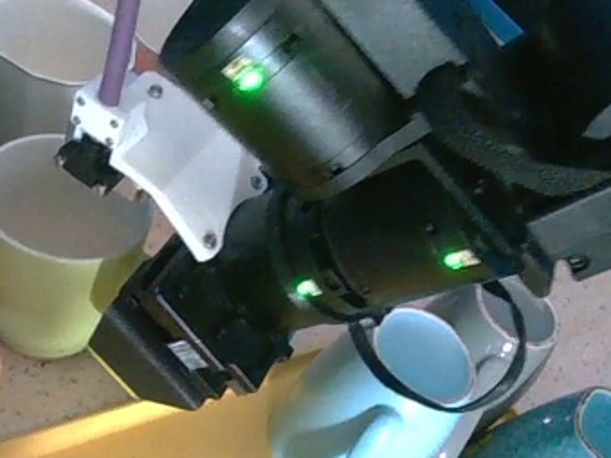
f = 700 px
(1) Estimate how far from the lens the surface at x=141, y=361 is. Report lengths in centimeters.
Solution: ~28.2 cm
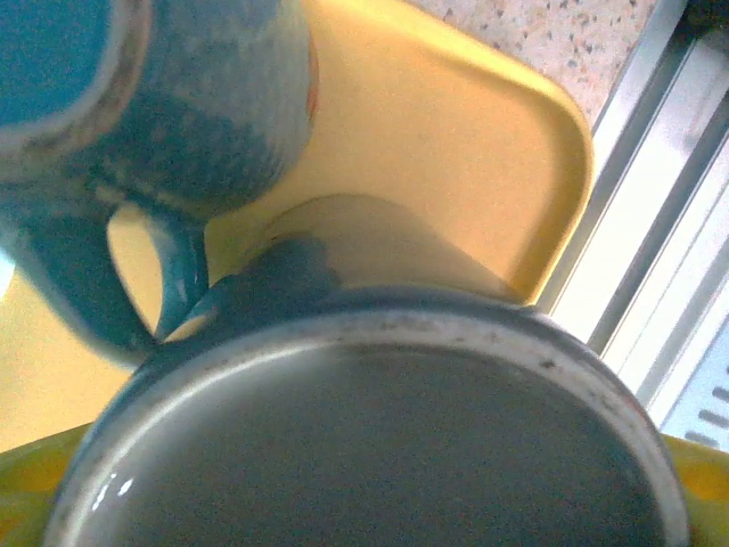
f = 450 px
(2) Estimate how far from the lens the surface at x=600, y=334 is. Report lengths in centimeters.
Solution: ~17.4 cm
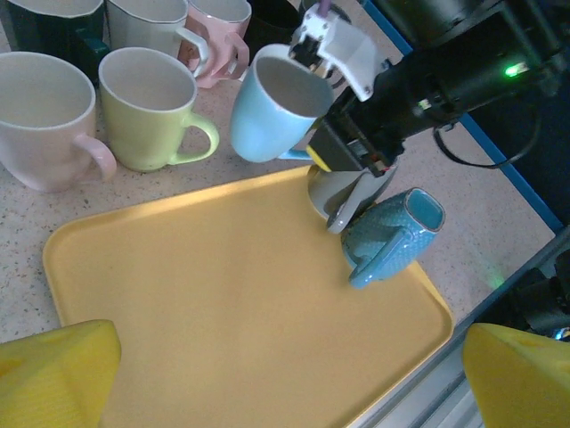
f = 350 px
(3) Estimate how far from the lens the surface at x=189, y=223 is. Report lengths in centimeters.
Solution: ~36.0 cm
